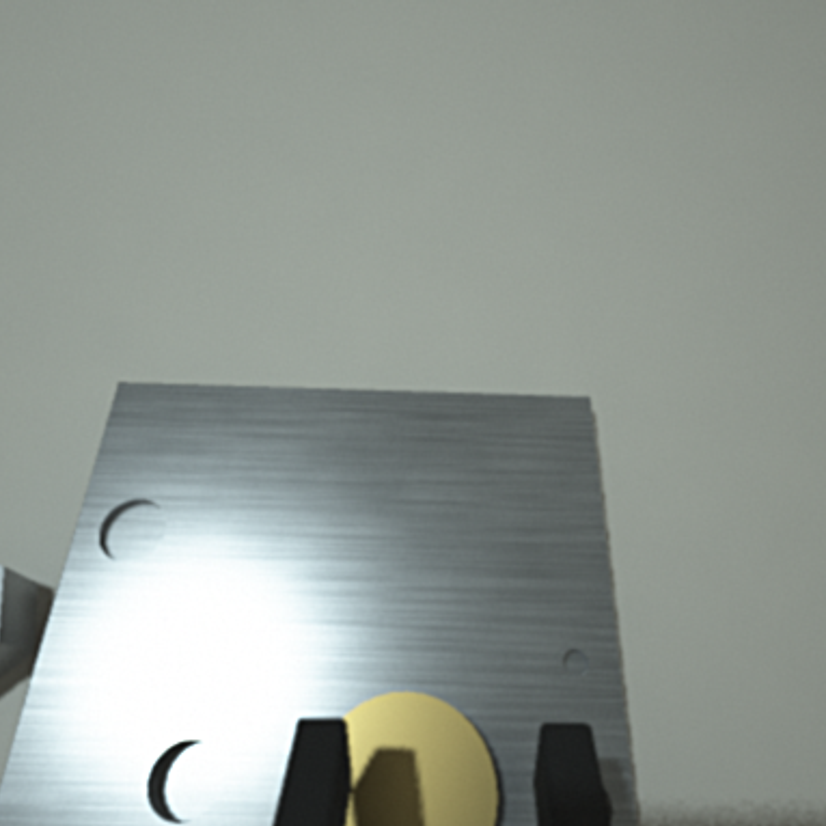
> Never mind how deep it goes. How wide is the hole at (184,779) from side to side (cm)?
Around 1.7 centimetres.
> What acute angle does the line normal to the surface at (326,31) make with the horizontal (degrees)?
Around 90°.
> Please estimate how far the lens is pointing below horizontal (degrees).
Around 62°.
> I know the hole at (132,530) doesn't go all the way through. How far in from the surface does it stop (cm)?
Around 0.3 centimetres.
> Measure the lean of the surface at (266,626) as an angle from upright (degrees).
Around 90°.
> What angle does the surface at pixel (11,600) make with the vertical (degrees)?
Around 1°.
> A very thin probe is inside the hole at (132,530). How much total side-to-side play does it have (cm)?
Around 1.8 centimetres.
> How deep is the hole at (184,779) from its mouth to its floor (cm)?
Around 0.8 centimetres.
